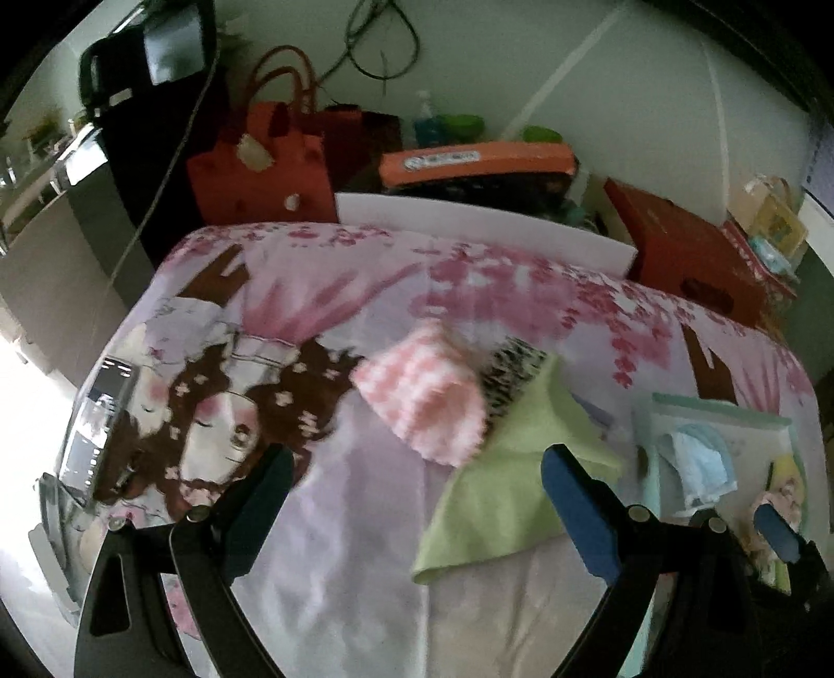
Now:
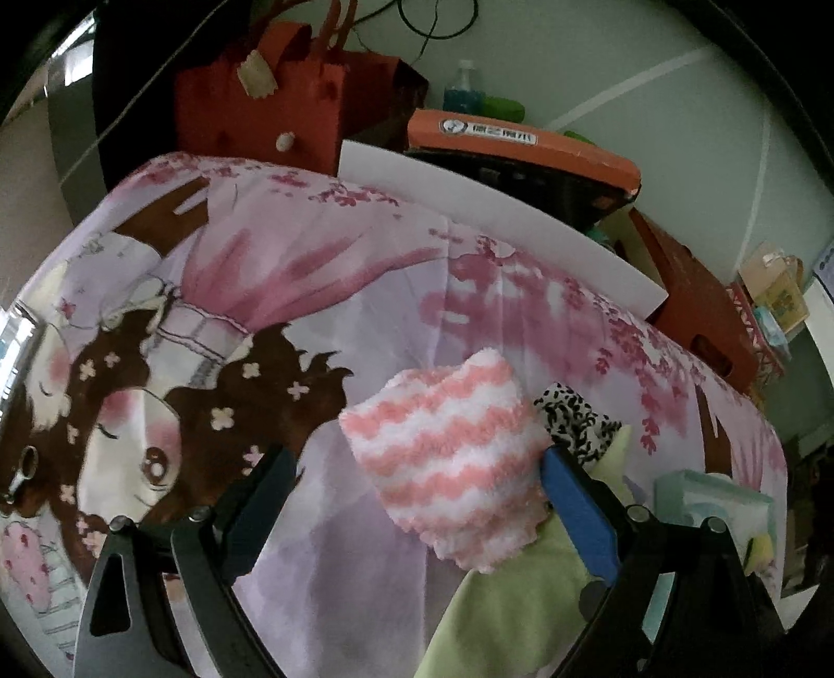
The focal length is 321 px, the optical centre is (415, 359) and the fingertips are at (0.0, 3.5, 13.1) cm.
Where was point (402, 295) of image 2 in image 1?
[396, 302]
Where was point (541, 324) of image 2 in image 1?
[508, 300]
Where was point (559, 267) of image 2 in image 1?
[530, 252]
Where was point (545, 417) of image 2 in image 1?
[494, 360]
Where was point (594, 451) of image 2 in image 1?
[527, 375]
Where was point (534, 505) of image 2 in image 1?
[478, 418]
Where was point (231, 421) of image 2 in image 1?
[291, 399]
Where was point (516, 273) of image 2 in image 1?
[486, 266]
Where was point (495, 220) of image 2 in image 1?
[468, 227]
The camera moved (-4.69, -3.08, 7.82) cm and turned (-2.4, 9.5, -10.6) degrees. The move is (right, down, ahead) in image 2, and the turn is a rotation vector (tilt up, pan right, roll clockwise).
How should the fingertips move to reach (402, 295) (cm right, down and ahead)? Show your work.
In image 1: (396, 302)
Lens distortion: small
With the camera's turn undone = (396, 302) rotated by (2.4, -9.5, 10.6) degrees = (354, 279)
Parallax in x = 354 - 402 = -48 px
Pixels from centre = 354 - 415 = -61 px
Depth = (focal length × move right - pixels from centre × move ahead) / parallax = (321 × (-4.69) - (-61) × 7.82) / (-48) = (-1505.49 - (-477.02)) / (-48) = -1028.47 / (-48) = 21.4 cm
Right of the camera = (x - centre x) × depth / focal length = (402 - 415) × 21.4 / 321 = -0.9 cm
Down from the camera = (y - centre y) × depth / focal length = (295 - 359) × 21.4 / 321 = -4.3 cm
Offset = (right, down, depth) - fingertips = (-0.9, -4.3, 21.4) - (0.0, 3.5, 13.1) = (-0.9, -7.8, 8.3) cm
If I closed now, would that point be between the fingertips? no
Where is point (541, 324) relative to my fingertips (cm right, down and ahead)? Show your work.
In image 1: (508, 300)
Lens distortion: small
With the camera's turn undone = (508, 300) rotated by (2.4, -9.5, 10.6) degrees = (463, 301)
Parallax in x = 463 - 541 = -78 px
Pixels from centre = 463 - 415 = 48 px
Depth = (focal length × move right - pixels from centre × move ahead) / parallax = (321 × (-4.69) - 48 × 7.82) / (-78) = (-1505.49 - 375.36) / (-78) = -1880.85 / (-78) = 24.1 cm
Right of the camera ≈ 10.0 cm
Down from the camera ≈ -2.7 cm
Offset = (right, down, depth) - fingertips = (10.0, -2.7, 24.1) - (0.0, 3.5, 13.1) = (10.0, -6.2, 11.0) cm
If I closed now, would that point be between the fingertips? no
